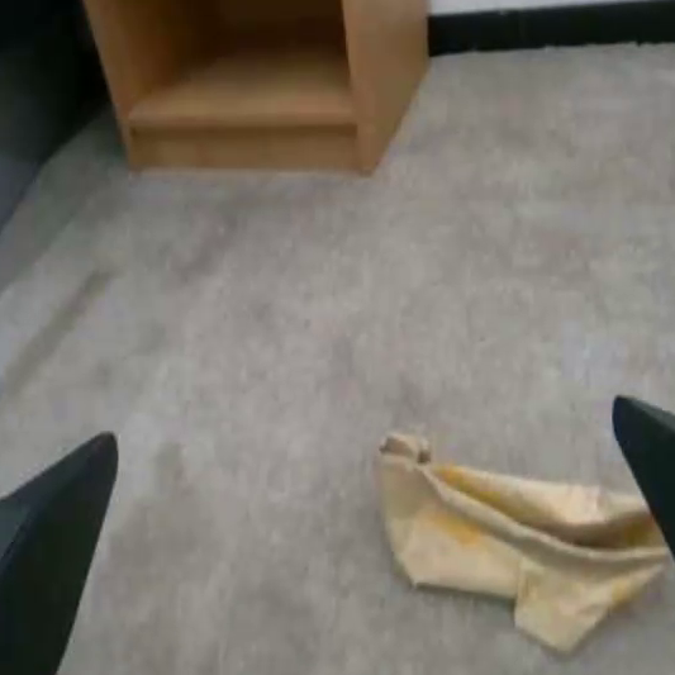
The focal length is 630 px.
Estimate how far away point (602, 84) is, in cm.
85.3
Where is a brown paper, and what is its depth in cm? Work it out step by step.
Pixel: (569, 551)
Edge pixels: (384, 515), (644, 586)
Span in the image = √((644 - 384)² + (586 - 515)²) = 270 px
Actual span ≈ 16.4 cm
Distance = focal length · actual span / span in the image = 630 · 16.4 / 270 = 38.3 cm
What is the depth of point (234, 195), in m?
0.856
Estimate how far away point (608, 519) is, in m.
0.386
